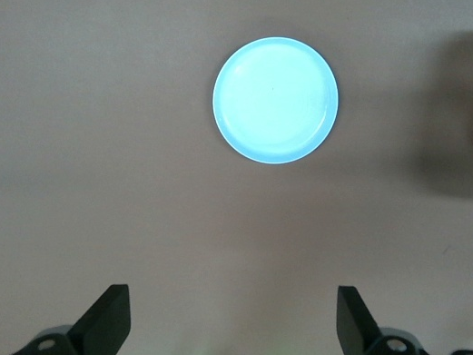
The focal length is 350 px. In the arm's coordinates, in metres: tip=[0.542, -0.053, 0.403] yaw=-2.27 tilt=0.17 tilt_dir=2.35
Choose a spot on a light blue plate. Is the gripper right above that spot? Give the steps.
Light blue plate: pixel (275, 101)
Going straight down, the gripper lands at: (252, 146)
Error right in the picture ≈ 0.037 m
Error up in the picture ≈ 0.070 m
Picture right, in the arm's axes = (cos(yaw), sin(yaw)) = (cos(-2.27), sin(-2.27)) = (-0.644, -0.765)
Picture up, in the arm's axes = (-sin(yaw), cos(yaw)) = (0.765, -0.644)
Move = error right * picture right + error up * picture up = 0.037 * (-0.644, -0.765) + 0.070 * (0.765, -0.644) = (0.030, -0.073) m
Goal = tip + move = (0.542, -0.053) + (0.030, -0.073) = (0.572, -0.126) m
Length of the move = sqrt(0.030^2 + (-0.073)^2) = 0.079 m
Lined up (within 0.02 m)? 0.079 >= 0.02, so no
